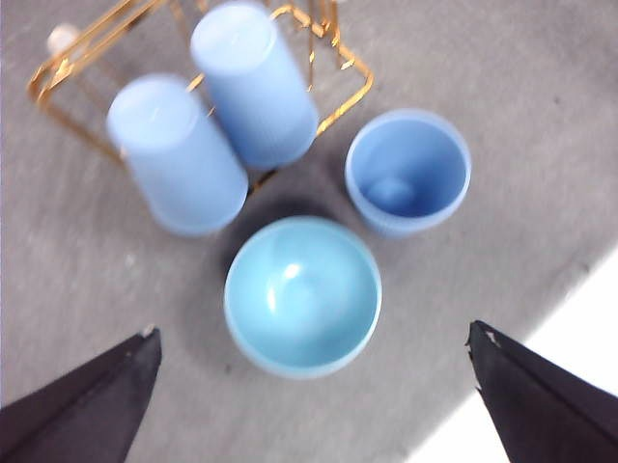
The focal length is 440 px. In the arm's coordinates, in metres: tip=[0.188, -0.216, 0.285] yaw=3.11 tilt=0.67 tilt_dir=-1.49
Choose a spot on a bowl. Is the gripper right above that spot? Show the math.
Bowl: pixel (303, 286)
Going straight down, the gripper lands at: (344, 356)
Gap right in the image ≈ -0.036 m
Gap up in the image ≈ 0.060 m
Image right, in the arm's axes = (cos(yaw), sin(yaw)) = (cos(3.11), sin(3.11)) = (-1.000, 0.032)
Image up, in the arm's axes = (-sin(yaw), cos(yaw)) = (-0.032, -1.000)
Move = gap right · image right + gap up · image up = -0.036 · (-1.000, 0.032) + 0.060 · (-0.032, -1.000) = (0.034, -0.061) m
Target = tip + move = (0.188, -0.216) + (0.034, -0.061) = (0.222, -0.277) m
Distance to move = √(0.034² + (-0.061)²) = 0.070 m
Lined up (within 0.02 m)? 0.070 ≥ 0.02, so no
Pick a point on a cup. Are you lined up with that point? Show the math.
Cup: pixel (408, 166)
Going straight down, the gripper lands at: (344, 356)
Gap right in the image ≈ 0.057 m
Gap up in the image ≈ 0.155 m
Image right, in the arm's axes = (cos(yaw), sin(yaw)) = (cos(3.11), sin(3.11)) = (-1.000, 0.032)
Image up, in the arm's axes = (-sin(yaw), cos(yaw)) = (-0.032, -1.000)
Move = gap right · image right + gap up · image up = 0.057 · (-1.000, 0.032) + 0.155 · (-0.032, -1.000) = (-0.062, -0.153) m
Target = tip + move = (0.188, -0.216) + (-0.062, -0.153) = (0.126, -0.369) m
Distance to move = √((-0.062)² + (-0.153)²) = 0.165 m
Lined up (within 0.02 m)? 0.165 ≥ 0.02, so no
